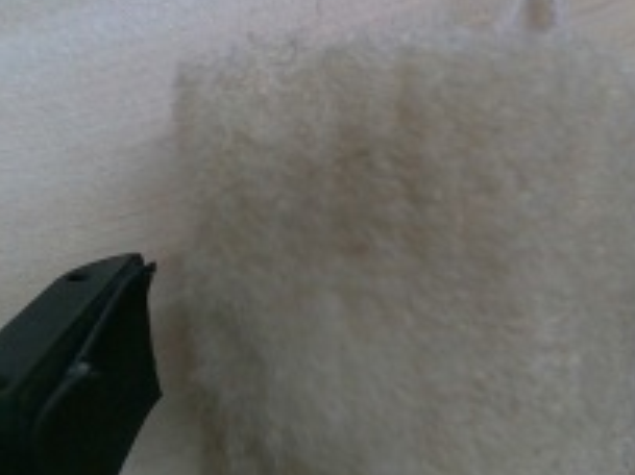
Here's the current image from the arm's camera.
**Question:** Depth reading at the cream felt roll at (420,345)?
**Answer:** Roughly 2.8 inches

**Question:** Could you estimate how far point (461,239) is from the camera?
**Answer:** Roughly 2.8 inches

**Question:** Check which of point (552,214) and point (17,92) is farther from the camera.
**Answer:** Point (17,92)

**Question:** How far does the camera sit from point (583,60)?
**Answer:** Roughly 2.9 inches

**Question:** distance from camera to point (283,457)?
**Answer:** Roughly 2.8 inches

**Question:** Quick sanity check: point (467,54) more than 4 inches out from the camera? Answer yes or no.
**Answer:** No

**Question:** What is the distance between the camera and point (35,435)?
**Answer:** Roughly 2.5 inches

